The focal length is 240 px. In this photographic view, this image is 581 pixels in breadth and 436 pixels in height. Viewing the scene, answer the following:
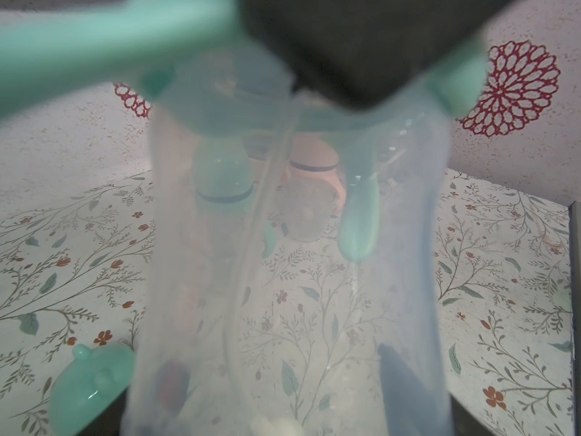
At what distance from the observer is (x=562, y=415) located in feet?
0.743

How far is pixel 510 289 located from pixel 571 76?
1.324 ft

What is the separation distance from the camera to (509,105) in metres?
0.504

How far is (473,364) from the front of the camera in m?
0.256

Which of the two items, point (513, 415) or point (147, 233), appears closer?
point (513, 415)

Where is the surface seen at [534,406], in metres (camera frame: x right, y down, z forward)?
(0.230, 0.165, 0.231)

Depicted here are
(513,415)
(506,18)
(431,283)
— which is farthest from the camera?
(506,18)

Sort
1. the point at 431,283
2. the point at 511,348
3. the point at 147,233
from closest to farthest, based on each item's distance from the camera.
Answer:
the point at 511,348, the point at 431,283, the point at 147,233

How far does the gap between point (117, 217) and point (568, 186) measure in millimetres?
869

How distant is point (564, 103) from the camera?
454mm

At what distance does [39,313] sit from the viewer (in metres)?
0.281

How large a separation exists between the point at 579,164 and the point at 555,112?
0.360 ft

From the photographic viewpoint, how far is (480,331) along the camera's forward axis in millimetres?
283

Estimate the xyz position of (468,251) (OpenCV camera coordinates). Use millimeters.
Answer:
(277, 48, 380)

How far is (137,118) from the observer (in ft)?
1.733

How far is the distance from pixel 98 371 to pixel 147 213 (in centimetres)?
27.7

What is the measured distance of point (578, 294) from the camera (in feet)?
1.062

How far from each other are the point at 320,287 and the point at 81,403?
24.5 centimetres

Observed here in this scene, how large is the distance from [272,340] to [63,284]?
27.6 centimetres

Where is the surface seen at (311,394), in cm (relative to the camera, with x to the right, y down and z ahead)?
(2.1, 16.7, 24.7)

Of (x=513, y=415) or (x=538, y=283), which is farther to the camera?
(x=538, y=283)

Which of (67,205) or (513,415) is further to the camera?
(67,205)

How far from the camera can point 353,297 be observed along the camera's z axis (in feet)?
1.020
